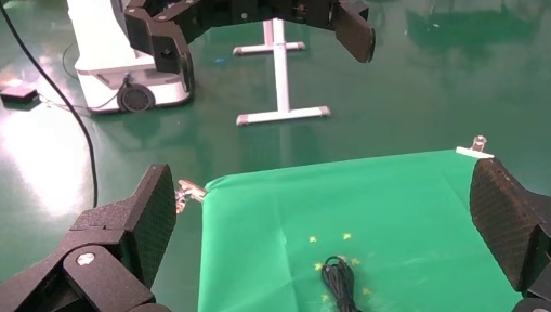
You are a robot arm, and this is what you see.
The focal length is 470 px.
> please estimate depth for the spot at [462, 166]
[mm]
951 millimeters
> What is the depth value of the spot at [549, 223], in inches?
4.3 inches
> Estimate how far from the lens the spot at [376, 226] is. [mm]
818 millimeters
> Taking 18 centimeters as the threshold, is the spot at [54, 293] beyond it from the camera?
no
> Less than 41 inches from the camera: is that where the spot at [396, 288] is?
yes
